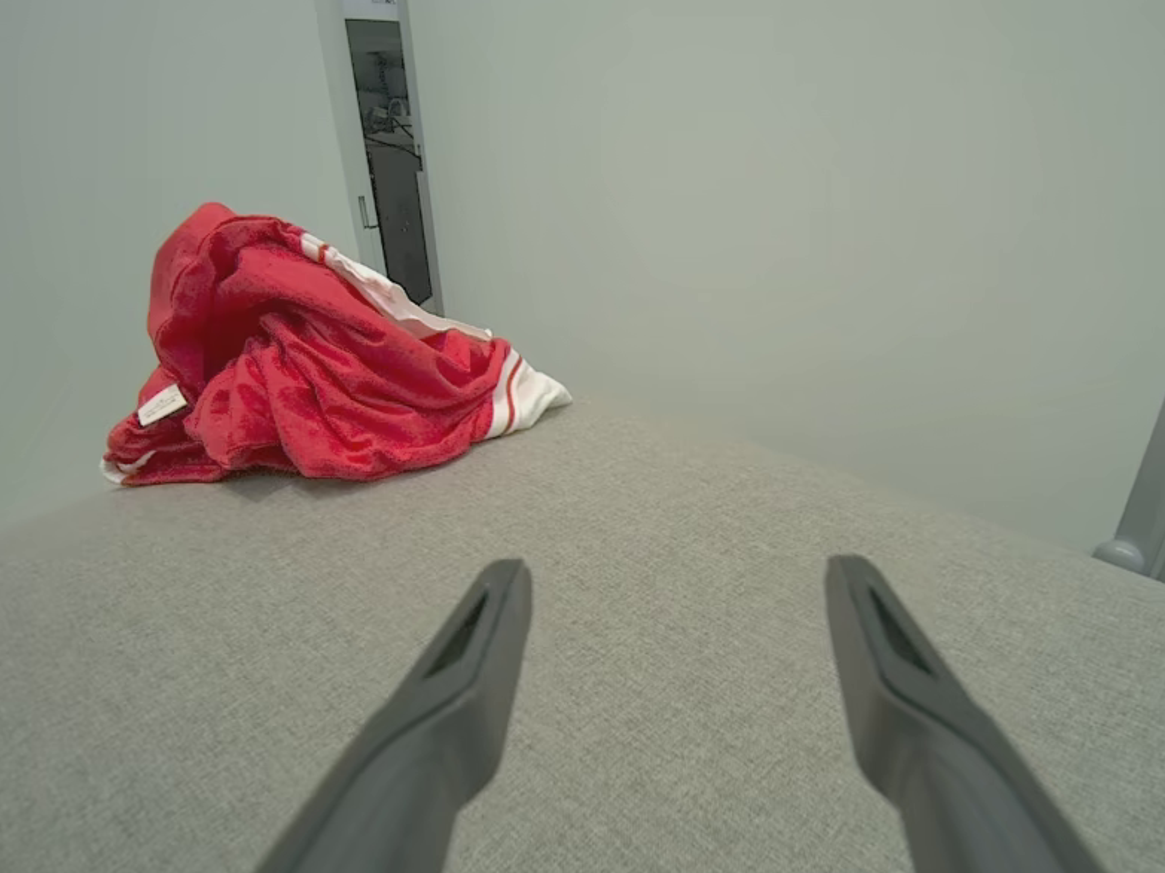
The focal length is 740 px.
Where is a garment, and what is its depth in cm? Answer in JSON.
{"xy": [316, 379], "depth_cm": 40.2}
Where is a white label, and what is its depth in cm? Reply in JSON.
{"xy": [164, 402], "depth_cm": 42.1}
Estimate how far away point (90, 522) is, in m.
0.391
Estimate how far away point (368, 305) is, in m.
0.443
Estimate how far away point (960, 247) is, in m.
0.624
